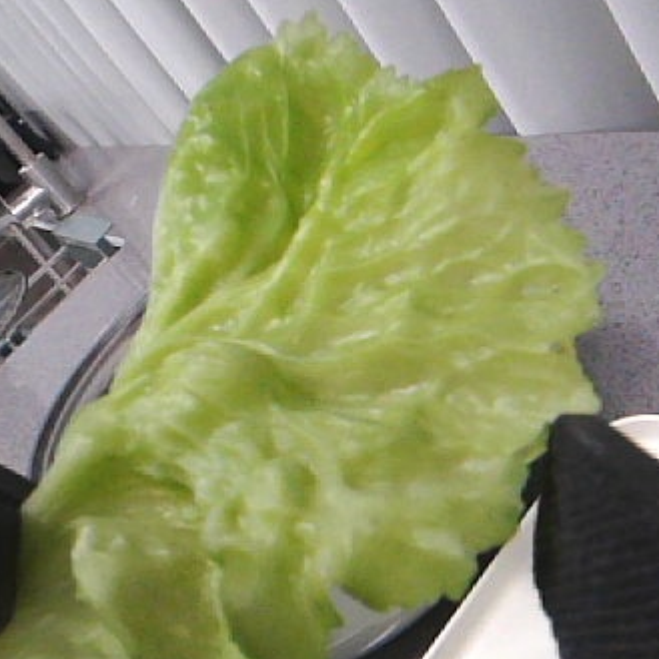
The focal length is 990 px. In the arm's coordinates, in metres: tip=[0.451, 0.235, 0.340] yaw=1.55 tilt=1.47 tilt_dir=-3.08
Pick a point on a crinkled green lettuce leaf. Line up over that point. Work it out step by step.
Crinkled green lettuce leaf: pixel (345, 375)
Going straight down, the gripper lands at: (334, 539)
Gap right in the image ≈ 0.008 m
Gap up in the image ≈ 0.021 m
Image right, in the arm's axes = (cos(yaw), sin(yaw)) = (cos(1.55), sin(1.55)) = (0.021, 1.000)
Image up, in the arm's axes = (-sin(yaw), cos(yaw)) = (-1.000, 0.021)
Move = gap right × image right + gap up × image up = 0.008 × (0.021, 1.000) + 0.021 × (-1.000, 0.021) = (-0.021, 0.008) m
New position = tip + move = (0.451, 0.235) + (-0.021, 0.008) = (0.430, 0.243) m
Distance to move = √((-0.021)² + 0.008²) = 0.022 m
Lined up before moving (within 0.02 m)? 0.022 ≥ 0.02, so no
